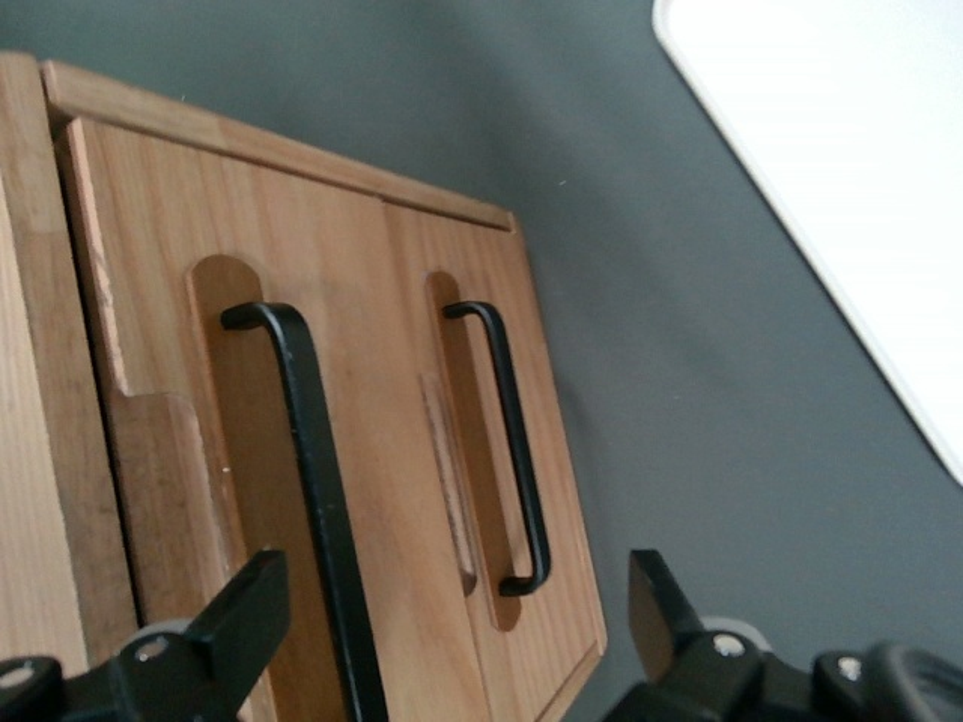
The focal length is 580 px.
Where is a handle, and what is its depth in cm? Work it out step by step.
Location: (336, 557)
Edge pixels: (257, 302), (381, 682)
Size in the image = sqrt((381 - 257)^2 + (682 - 302)^2) = 400 px
Physical size ≈ 13.4 cm
Depth = focal length * physical size / size in the image = 580 * 13.4 / 400 = 19.4 cm
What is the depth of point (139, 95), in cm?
20.1
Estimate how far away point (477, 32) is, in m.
0.456
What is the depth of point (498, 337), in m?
0.329
